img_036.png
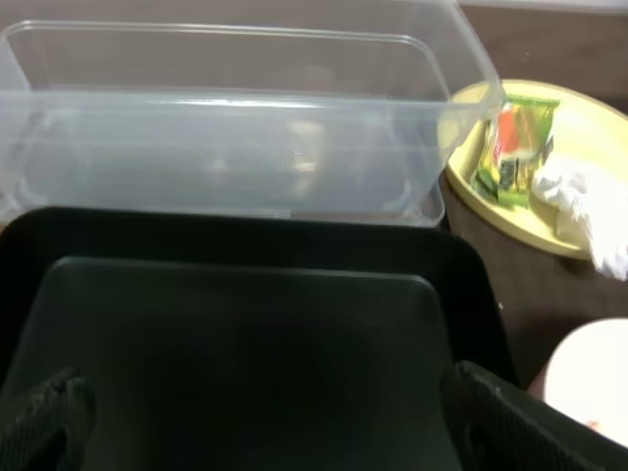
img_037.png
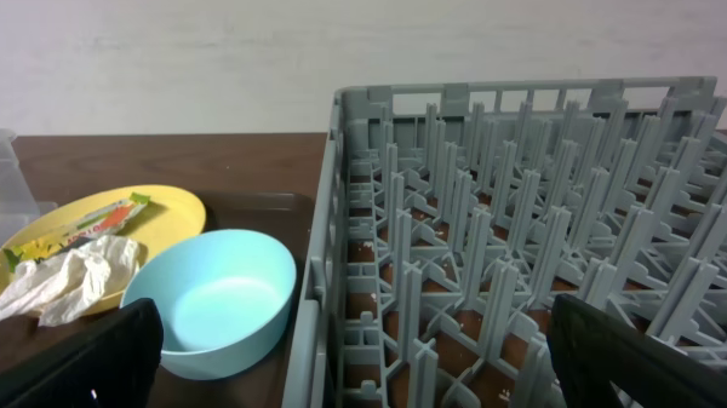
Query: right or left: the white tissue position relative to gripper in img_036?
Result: Right.
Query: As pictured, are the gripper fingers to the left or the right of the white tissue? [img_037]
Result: Right.
